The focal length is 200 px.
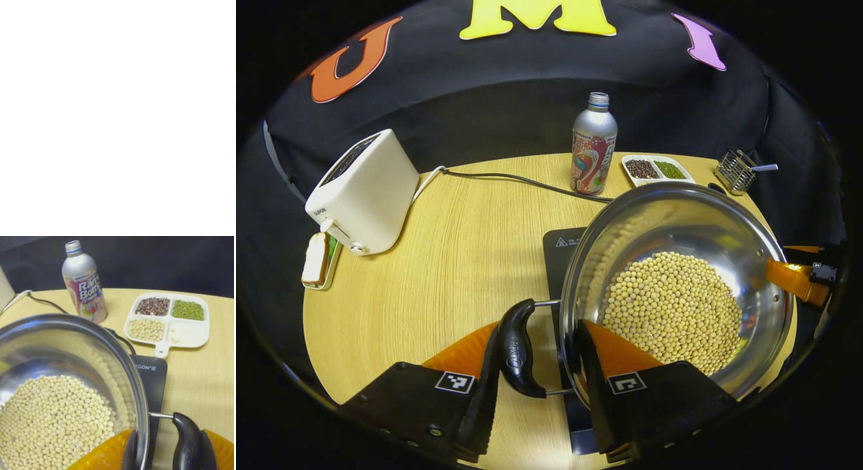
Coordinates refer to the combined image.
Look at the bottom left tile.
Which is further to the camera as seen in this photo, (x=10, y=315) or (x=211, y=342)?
(x=10, y=315)

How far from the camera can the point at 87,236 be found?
46.3 cm

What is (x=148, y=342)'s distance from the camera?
0.325m

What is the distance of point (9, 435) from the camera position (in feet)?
0.682

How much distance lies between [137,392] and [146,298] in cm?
33.2

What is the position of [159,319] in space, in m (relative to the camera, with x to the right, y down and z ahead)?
(0.079, -0.074, 0.359)

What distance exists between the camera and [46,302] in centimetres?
51.6

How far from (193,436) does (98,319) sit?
0.331m

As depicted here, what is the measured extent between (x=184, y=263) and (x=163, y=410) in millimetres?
443

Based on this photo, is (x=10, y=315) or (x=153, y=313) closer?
(x=153, y=313)

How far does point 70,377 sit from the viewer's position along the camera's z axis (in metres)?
0.241

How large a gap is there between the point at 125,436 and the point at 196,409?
15.7 centimetres

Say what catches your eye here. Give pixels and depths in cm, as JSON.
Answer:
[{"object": "divided dish", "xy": [169, 319], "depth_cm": 35.3}]

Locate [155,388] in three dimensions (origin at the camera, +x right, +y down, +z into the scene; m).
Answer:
(0.046, 0.049, 0.229)

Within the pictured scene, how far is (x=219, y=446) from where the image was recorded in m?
0.098

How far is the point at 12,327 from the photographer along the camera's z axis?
8.63 inches

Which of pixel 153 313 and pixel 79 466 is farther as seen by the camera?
pixel 153 313

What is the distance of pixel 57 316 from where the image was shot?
20.5cm
